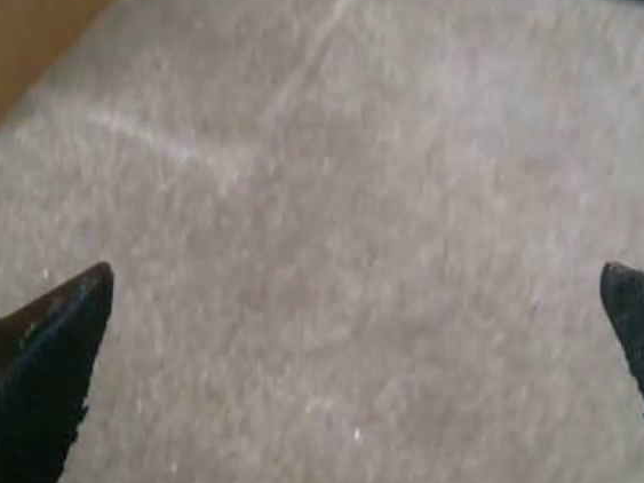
how far away is pixel [324, 131] from pixel [57, 259]
Answer in meters.

0.190 meters

How far off is pixel [324, 131] from whoever took this picture? Answer in meters.

0.400 meters

Along the viewing direction, how far away is pixel [355, 254]? Answer in meters.

0.340 meters

distance camera pixel [169, 302]
Answer in meters.

0.323 meters

Find the distance between pixel [477, 200] and the camera. Answer in meters.

0.361 meters

